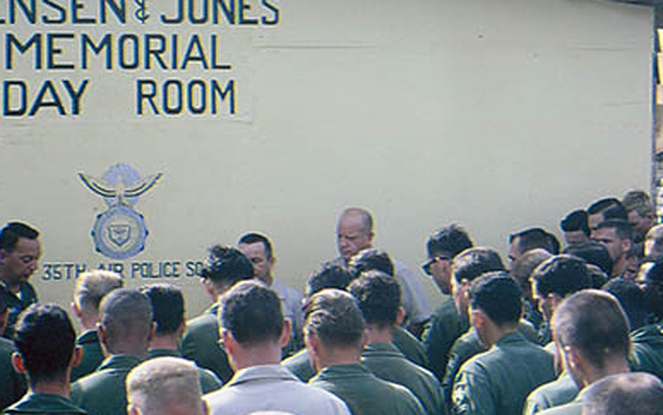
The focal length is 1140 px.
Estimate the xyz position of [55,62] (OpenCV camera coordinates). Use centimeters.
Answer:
(-217, -114, 912)

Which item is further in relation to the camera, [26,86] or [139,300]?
[26,86]

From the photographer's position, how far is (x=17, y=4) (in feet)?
29.8

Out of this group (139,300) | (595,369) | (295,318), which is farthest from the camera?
(295,318)

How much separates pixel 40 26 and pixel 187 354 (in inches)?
146

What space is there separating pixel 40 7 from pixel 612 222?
187 inches

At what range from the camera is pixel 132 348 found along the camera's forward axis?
5.28 meters

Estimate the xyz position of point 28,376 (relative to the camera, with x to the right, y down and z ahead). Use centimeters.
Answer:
(-120, 67, 452)

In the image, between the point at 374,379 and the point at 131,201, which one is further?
the point at 131,201

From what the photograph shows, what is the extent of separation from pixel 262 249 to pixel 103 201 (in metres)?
1.78

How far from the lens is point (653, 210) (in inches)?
386

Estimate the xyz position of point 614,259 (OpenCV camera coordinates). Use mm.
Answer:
(2073, 382, 8267)

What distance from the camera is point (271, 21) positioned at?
31.2 feet

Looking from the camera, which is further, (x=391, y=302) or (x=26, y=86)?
(x=26, y=86)

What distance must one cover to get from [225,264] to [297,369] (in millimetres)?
1430

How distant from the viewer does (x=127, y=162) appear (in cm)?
933

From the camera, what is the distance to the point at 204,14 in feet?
30.7

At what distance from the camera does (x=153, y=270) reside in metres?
9.36

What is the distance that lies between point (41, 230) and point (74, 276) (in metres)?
0.45

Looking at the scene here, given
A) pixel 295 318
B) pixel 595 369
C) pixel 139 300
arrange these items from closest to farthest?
pixel 595 369 < pixel 139 300 < pixel 295 318

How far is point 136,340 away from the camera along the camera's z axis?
17.3ft

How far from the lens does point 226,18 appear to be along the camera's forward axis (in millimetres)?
9425

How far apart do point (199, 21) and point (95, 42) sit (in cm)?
85
